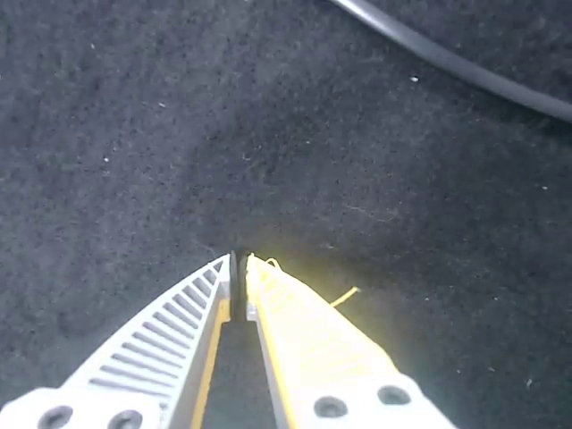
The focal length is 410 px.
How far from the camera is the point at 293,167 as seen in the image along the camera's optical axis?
0.113m

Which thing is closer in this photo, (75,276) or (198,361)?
(198,361)

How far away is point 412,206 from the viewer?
4.46 inches

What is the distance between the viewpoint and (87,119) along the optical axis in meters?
0.114

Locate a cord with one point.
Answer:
(446,62)

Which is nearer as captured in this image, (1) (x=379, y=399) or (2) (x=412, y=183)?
(1) (x=379, y=399)

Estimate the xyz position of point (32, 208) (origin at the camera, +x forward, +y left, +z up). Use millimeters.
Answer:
(120, 71, 0)

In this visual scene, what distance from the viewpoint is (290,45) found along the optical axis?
0.354ft

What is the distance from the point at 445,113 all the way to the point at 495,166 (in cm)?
2.0

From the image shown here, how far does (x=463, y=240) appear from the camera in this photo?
0.373 feet

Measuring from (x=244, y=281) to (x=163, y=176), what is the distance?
0.038 meters

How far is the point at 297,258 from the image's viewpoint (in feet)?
0.386

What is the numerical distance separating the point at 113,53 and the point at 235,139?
4.0 cm

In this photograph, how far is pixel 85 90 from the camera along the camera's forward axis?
113 mm

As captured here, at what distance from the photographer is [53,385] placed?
0.129 m

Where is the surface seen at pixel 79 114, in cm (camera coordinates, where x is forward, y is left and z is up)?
(11.4, 5.5, 2.6)

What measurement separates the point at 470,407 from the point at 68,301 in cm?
12.5
